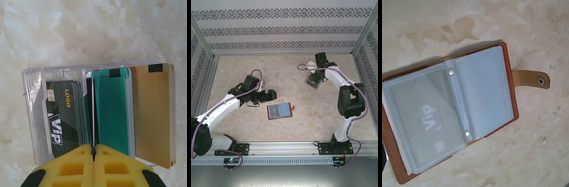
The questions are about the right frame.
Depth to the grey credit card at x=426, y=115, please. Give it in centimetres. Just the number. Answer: 20.7
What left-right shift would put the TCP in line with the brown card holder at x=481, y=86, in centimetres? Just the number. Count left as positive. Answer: 1.0
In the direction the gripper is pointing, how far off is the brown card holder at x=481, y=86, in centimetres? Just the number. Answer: 14.0
